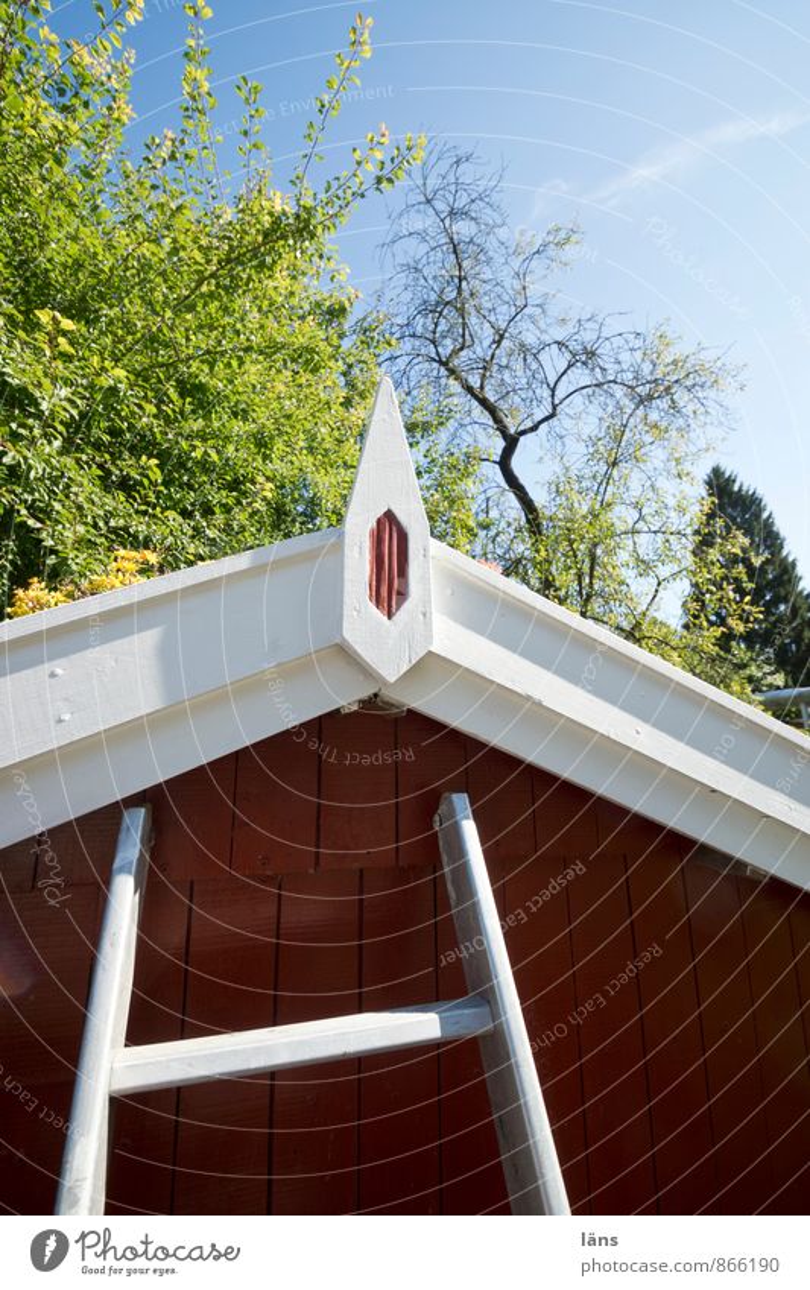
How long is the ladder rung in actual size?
35.0 centimeters or so.

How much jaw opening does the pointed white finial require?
About 8.9 centimeters.

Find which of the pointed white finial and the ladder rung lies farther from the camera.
The pointed white finial, I'd say.

